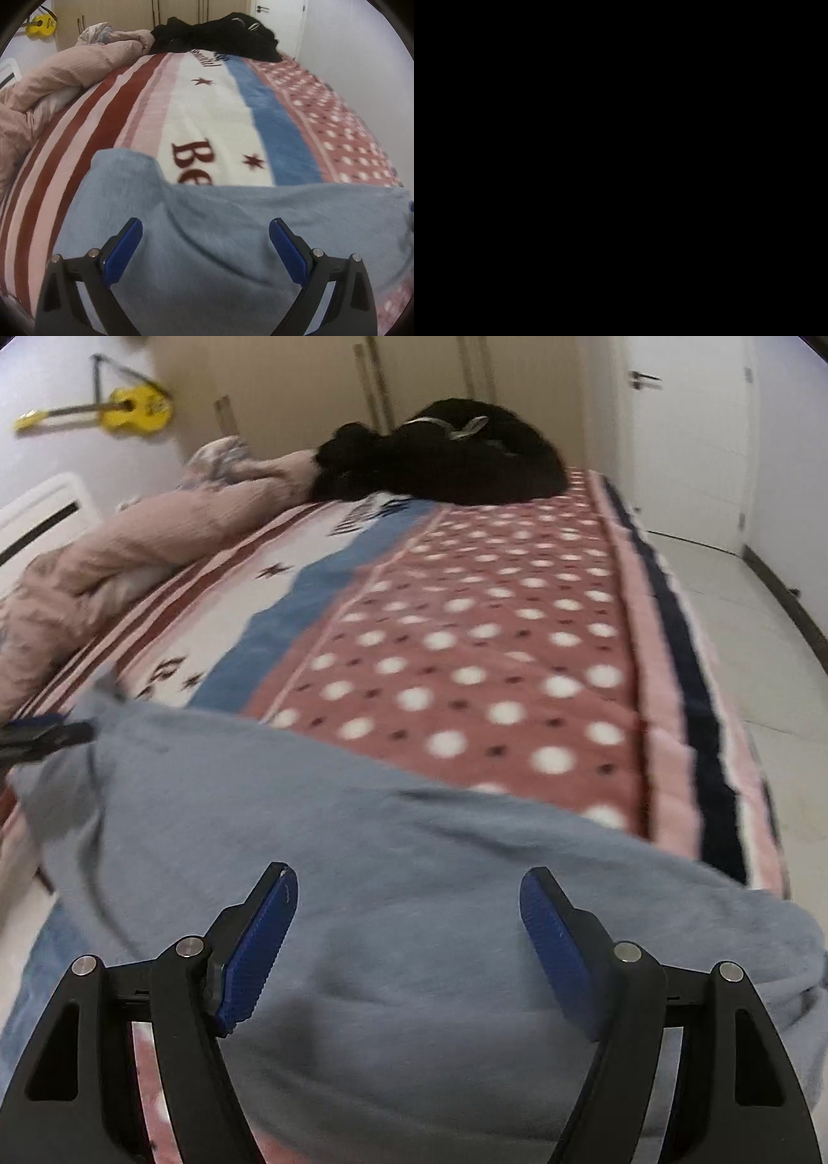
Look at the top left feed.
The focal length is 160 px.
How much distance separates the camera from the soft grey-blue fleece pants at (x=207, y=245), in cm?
Its depth is about 12.6 cm.

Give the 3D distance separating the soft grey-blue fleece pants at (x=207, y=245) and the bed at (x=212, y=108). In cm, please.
I get 20.7 cm.

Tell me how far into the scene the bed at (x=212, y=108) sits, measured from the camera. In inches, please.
9.7 in.

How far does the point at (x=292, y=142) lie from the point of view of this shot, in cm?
It's roughly 20.4 cm from the lens.

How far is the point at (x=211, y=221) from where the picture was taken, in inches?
5.5 in from the camera.

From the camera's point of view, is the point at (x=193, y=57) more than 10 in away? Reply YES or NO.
YES.

